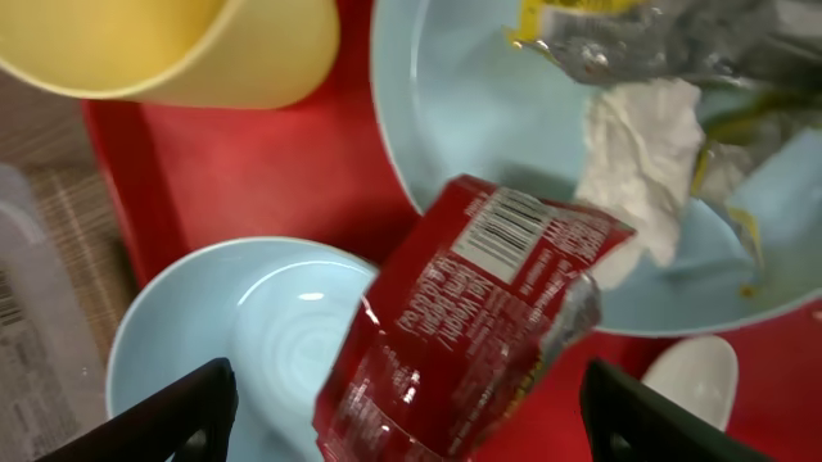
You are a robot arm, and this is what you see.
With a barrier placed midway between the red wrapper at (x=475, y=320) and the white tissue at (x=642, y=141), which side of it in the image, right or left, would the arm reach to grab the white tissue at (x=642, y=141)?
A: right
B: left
A
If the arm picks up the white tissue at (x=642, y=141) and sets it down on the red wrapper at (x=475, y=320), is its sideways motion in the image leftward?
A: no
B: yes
B
